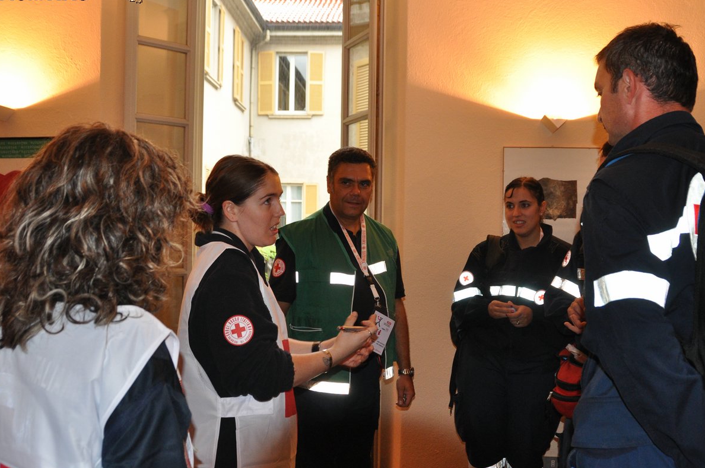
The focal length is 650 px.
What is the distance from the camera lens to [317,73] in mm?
20452

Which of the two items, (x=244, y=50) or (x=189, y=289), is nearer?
(x=189, y=289)

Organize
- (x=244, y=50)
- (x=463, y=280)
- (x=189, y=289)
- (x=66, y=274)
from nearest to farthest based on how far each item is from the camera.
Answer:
(x=66, y=274)
(x=189, y=289)
(x=463, y=280)
(x=244, y=50)

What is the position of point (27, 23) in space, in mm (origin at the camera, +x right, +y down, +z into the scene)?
(-2121, -1373, 4447)

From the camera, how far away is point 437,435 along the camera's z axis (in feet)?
12.8

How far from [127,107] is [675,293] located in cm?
387

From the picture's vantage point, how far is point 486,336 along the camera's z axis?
3.14 metres

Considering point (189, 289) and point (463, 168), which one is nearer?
point (189, 289)

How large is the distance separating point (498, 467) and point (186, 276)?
243cm

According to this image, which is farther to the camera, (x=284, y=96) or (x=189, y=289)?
(x=284, y=96)

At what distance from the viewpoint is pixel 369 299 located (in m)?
3.10

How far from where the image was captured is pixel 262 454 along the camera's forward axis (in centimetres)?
171

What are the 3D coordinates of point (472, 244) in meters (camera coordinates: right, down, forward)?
(0.73, 0.06, 3.98)

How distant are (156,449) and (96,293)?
25 centimetres

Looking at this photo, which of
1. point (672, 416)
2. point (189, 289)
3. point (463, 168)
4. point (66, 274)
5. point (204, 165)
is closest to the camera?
point (66, 274)

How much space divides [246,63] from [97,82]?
16.4 metres

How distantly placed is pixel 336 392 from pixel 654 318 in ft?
6.19

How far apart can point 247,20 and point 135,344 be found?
19354 mm

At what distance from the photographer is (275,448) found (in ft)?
5.74

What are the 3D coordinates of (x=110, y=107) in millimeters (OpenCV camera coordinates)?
(-1578, -825, 4385)

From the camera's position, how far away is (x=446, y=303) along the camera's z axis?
396 centimetres

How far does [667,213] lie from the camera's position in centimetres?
129

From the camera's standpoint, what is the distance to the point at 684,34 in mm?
3837
